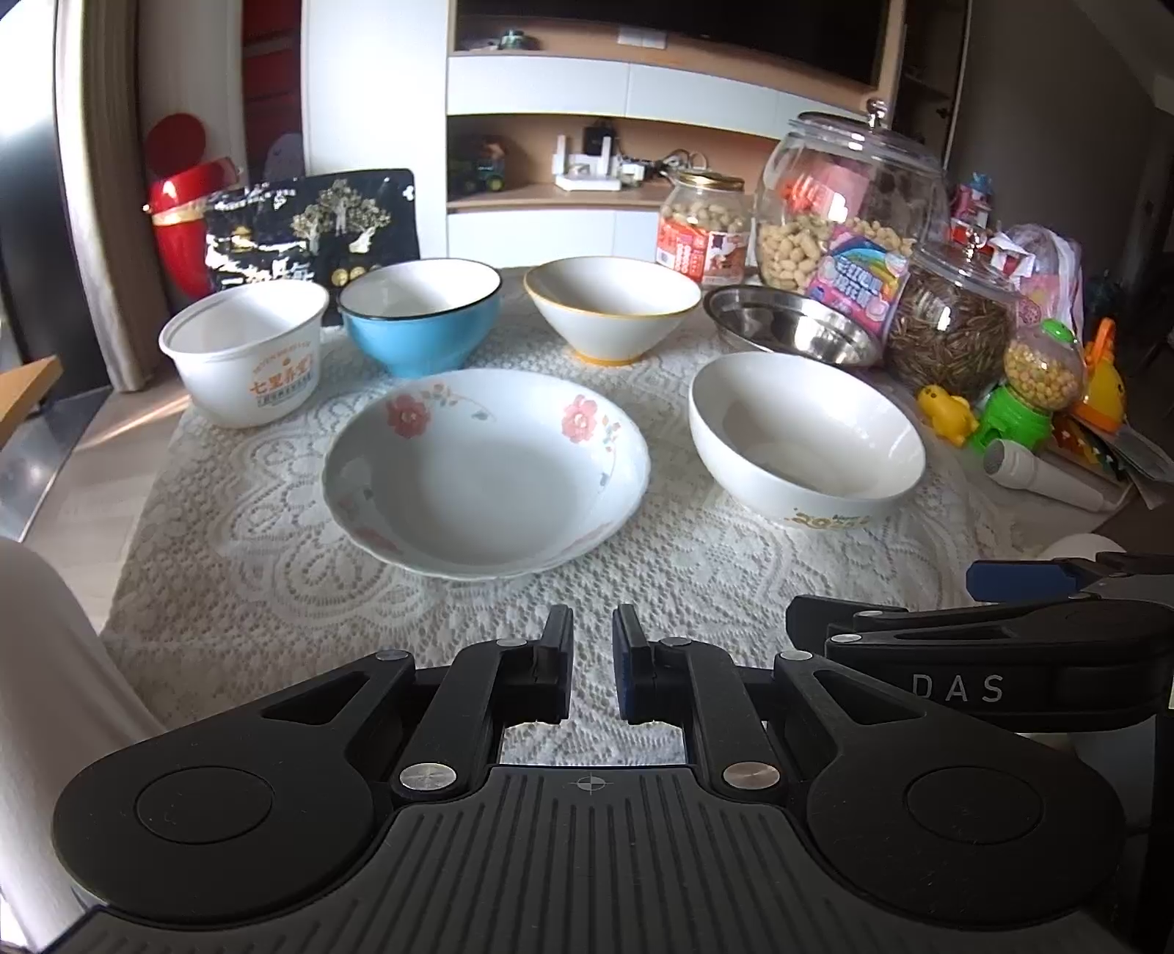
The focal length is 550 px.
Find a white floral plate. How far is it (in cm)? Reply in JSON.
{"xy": [478, 472], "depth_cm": 34.8}
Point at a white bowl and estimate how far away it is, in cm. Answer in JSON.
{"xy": [577, 289], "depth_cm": 50.4}
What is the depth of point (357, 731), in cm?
6.7
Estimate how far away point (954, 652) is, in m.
0.096
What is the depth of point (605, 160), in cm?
186.6
